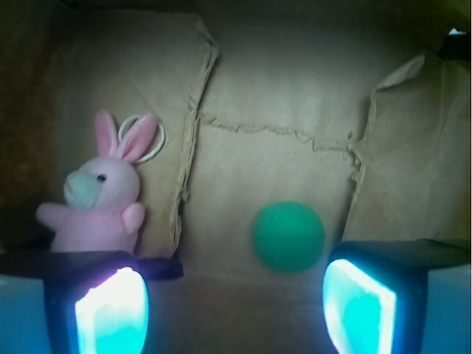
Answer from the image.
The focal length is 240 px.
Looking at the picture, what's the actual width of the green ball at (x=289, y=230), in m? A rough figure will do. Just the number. 0.04
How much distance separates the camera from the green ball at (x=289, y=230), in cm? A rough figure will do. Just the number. 12
